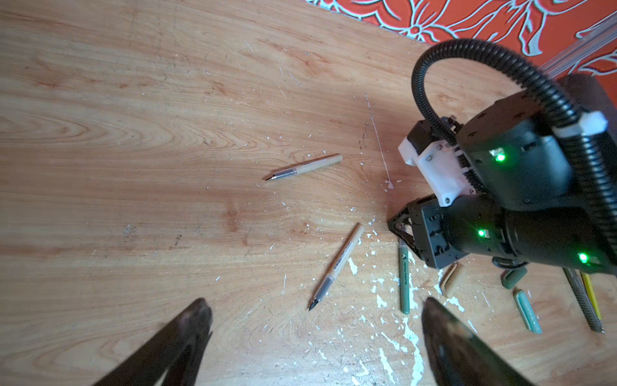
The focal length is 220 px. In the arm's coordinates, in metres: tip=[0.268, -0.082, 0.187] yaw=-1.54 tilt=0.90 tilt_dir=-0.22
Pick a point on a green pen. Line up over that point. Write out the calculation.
Green pen: pixel (401, 271)
Where the gripper would land: (265, 294)
Error right in the image ≈ 0.190 m
Error up in the image ≈ 0.025 m
Image right, in the arm's axes = (cos(yaw), sin(yaw)) = (cos(-1.54), sin(-1.54)) = (0.031, -1.000)
Image up, in the arm's axes = (-sin(yaw), cos(yaw)) = (1.000, 0.031)
Move = error right × image right + error up × image up = 0.190 × (0.031, -1.000) + 0.025 × (1.000, 0.031) = (0.031, -0.189) m
New position = tip + move = (0.268, -0.082) + (0.031, -0.189) = (0.299, -0.271) m
Length of the move = √(0.031² + (-0.189)²) = 0.192 m
Already lined up (within 0.02 m)? 0.192 ≥ 0.02, so no
